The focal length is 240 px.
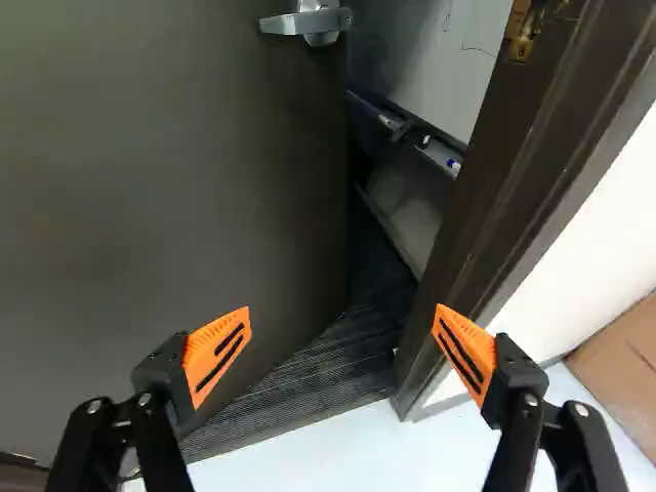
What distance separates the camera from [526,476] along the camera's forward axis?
77 millimetres

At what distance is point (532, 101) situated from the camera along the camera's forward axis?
9.28 inches

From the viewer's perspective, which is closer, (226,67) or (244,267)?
(226,67)

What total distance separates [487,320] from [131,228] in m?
0.610

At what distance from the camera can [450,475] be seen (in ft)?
2.559

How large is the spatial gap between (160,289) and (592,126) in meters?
0.675

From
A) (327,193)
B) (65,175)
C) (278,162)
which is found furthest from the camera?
(327,193)

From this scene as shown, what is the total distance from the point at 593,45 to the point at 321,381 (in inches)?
41.16

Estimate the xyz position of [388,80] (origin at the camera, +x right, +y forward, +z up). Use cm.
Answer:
(21.9, 103.1, 73.7)

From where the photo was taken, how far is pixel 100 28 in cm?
27.6

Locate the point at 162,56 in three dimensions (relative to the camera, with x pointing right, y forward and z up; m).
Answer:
(-0.237, 0.325, 0.268)

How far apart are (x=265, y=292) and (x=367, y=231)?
3.204ft

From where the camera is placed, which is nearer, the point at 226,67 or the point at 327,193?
the point at 226,67

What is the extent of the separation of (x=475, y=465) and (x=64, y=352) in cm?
115.8

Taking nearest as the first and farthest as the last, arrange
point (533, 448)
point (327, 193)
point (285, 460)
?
point (533, 448), point (327, 193), point (285, 460)

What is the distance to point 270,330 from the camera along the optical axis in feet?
2.705

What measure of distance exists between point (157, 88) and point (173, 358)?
1.315 ft

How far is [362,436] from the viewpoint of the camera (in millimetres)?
860

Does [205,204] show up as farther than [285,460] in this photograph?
No

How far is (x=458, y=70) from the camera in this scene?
68.3cm

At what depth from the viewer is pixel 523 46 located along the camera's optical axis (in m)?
0.234

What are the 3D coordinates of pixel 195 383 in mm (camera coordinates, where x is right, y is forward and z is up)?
(-71, 121, -64)

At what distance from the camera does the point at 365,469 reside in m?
0.800
